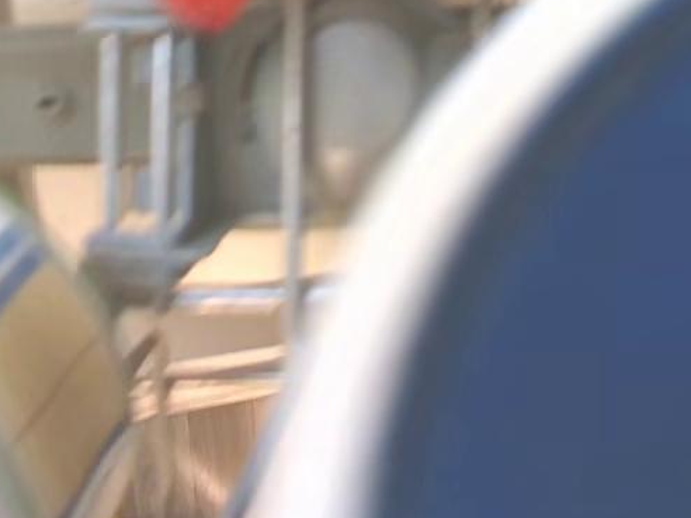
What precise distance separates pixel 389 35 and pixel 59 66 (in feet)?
0.255

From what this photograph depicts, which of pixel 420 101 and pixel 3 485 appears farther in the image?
pixel 420 101

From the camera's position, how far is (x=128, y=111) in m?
0.155

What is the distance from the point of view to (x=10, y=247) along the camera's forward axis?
109mm

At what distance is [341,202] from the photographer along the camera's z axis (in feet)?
0.526

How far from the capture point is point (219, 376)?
18.3 cm

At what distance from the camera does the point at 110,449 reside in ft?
0.390

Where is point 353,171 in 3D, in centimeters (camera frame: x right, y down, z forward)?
(0.1, -1.6, 15.5)

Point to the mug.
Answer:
[628, 326]

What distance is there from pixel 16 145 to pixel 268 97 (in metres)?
0.066

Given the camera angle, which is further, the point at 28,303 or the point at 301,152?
the point at 301,152

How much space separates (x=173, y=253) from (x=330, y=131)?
36 mm

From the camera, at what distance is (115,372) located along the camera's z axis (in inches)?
4.73

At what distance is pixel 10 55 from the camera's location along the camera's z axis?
0.606ft

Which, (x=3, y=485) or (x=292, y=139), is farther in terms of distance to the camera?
(x=292, y=139)

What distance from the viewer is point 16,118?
0.188 m

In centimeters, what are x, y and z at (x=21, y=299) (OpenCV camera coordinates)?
(-4.0, 0.5, 10.6)

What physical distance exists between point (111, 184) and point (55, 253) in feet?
0.110
